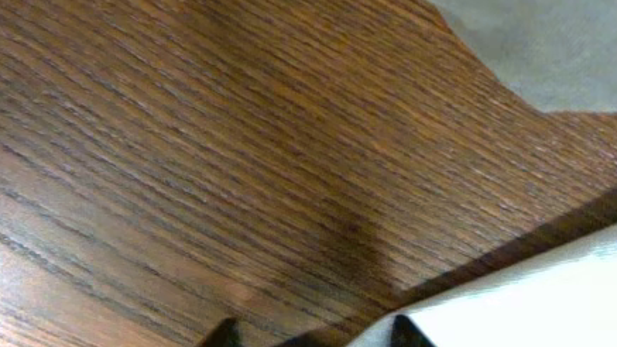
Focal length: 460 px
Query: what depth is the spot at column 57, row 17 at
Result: 0.089 m.
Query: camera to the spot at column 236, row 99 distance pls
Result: 0.091 m.
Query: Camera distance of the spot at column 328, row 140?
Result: 0.092 m.
